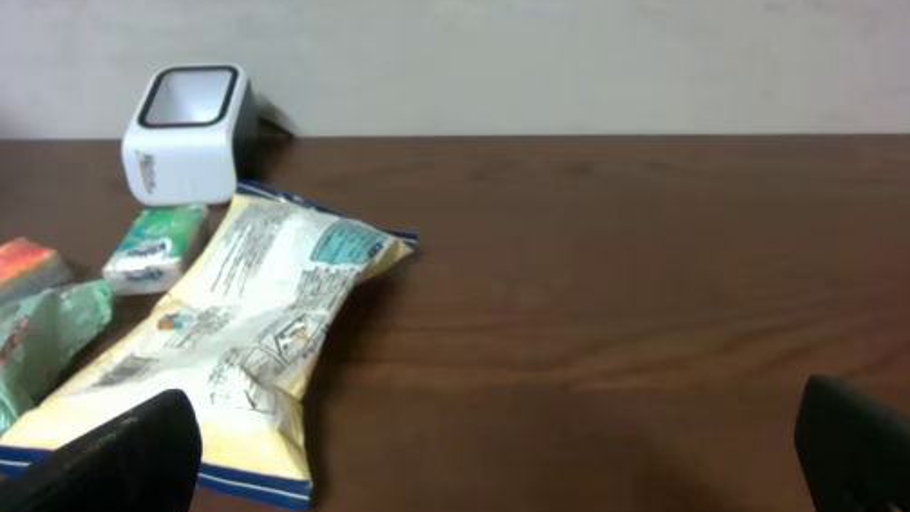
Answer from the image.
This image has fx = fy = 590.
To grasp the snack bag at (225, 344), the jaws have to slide left.
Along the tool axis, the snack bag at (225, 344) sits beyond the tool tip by 6.5 in.
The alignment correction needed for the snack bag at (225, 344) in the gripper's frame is 5.1 in left and 4.0 in down.
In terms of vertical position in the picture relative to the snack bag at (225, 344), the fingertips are further down.
